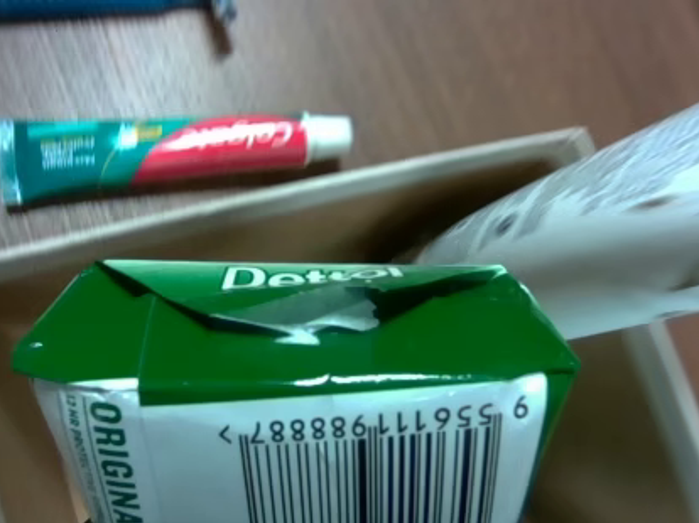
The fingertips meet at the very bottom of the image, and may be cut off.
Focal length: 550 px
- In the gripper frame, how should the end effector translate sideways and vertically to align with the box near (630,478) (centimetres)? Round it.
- Right 11 centimeters, then down 6 centimeters
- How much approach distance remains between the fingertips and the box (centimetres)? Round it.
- 8 centimeters
